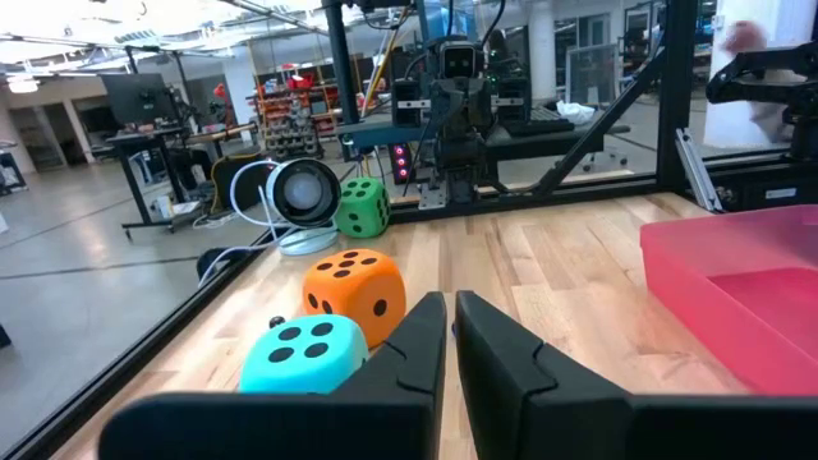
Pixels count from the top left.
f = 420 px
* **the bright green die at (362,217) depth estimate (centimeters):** 68.7
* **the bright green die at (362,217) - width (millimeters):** 86
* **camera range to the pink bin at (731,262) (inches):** 17.4
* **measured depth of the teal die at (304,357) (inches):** 11.0
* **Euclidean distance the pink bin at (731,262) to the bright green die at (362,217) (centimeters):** 49.6
